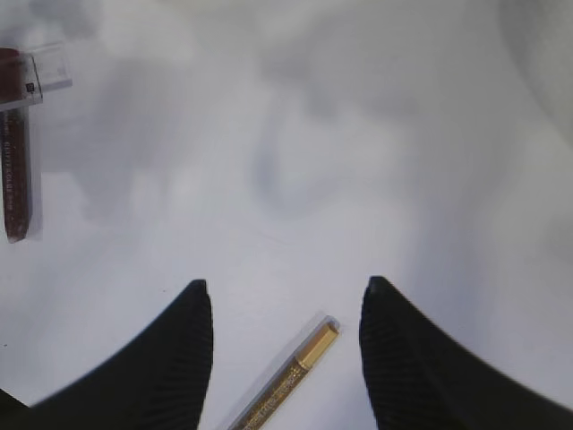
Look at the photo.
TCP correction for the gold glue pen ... 0.7 cm right, 16.6 cm down.
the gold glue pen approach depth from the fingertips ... 12.4 cm.
